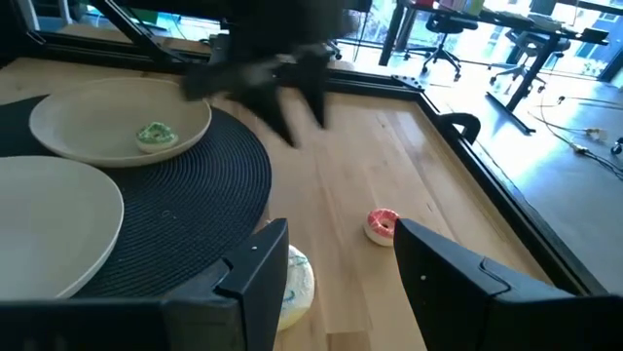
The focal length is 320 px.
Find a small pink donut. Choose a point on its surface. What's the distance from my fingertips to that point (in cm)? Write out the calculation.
Where the fingertips would meet: pixel (347, 231), depth ≈ 10.9 cm
Small pink donut: pixel (382, 224), depth ≈ 35.8 cm
Ahead = object depth − fingertip depth = 35.8 − 10.9 = 24.9 cm
Right of the fingertips ≈ 6.3 cm
Down from the fingertips ≈ 3.5 cm
Total distance = √(ahead² + right² + down²) = √(24.9² + 6.3² + 3.5²) = 25.9 cm
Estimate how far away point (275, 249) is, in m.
0.084
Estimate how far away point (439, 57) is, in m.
3.614
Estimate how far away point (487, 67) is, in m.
3.772
